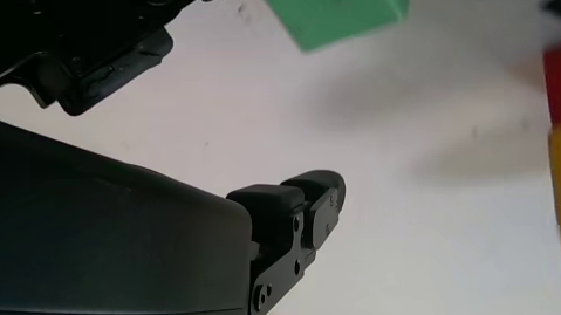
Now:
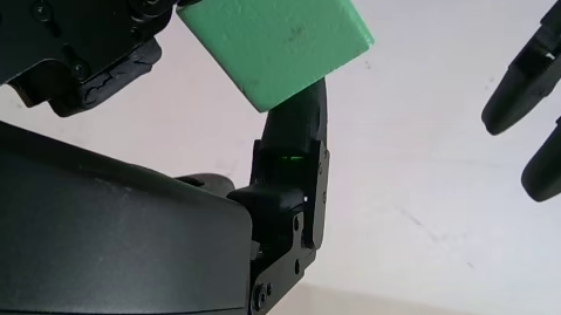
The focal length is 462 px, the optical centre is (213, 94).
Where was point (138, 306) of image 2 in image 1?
moved
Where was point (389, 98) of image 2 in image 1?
[502, 281]
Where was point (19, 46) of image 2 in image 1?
on the gripper
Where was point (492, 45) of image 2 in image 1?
out of view
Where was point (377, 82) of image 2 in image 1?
[496, 266]
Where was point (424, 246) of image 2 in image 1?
out of view
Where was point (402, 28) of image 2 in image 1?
[550, 240]
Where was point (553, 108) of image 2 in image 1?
out of view
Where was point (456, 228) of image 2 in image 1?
out of view
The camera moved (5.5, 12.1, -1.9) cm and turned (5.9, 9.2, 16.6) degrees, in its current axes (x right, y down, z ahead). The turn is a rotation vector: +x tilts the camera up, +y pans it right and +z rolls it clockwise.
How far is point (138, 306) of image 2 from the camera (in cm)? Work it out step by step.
Same point in image 1: it moved, so can't triangulate
Depth by eye ~ 7.0 cm
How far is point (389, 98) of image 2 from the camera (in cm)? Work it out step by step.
Same point in image 1: (502, 281)
Lens distortion: small
With the camera's turn undone = (502, 281) rotated by (-5.9, -9.2, -16.6) degrees = (461, 241)
Shift in y = 241 - 98 = 143 px
Pixels from centre = 241 - 94 = 147 px
Depth = (focal length * move down - pixels from centre * move ahead) / shift = (462 * 12.1 - 147 * (-1.9)) / 143 = (5590.2 - (-279.3)) / 143 = 5869.5 / 143 = 41.0 cm
